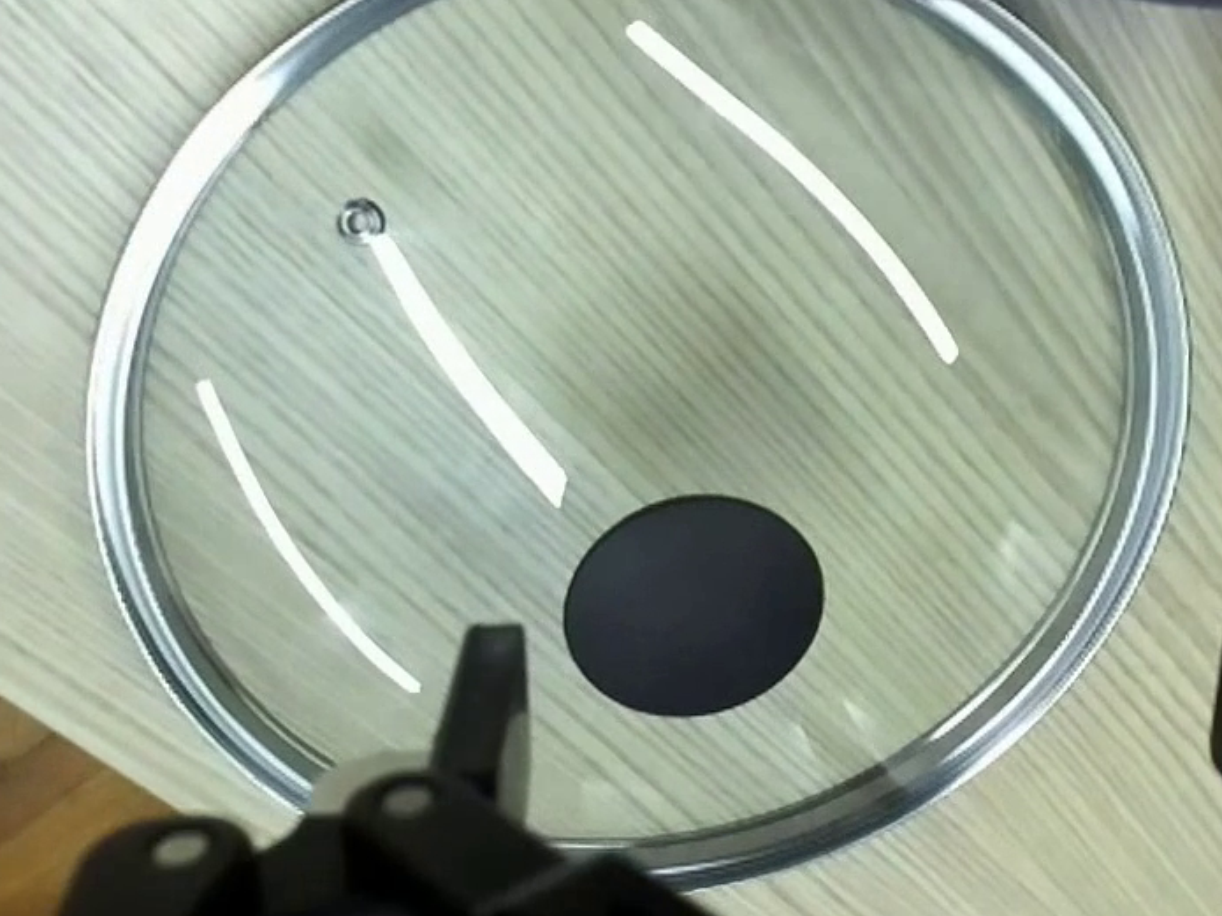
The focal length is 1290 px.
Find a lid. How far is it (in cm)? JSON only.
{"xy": [640, 333], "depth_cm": 32.6}
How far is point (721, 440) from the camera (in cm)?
34.5
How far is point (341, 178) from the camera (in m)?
0.298
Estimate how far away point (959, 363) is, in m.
0.343
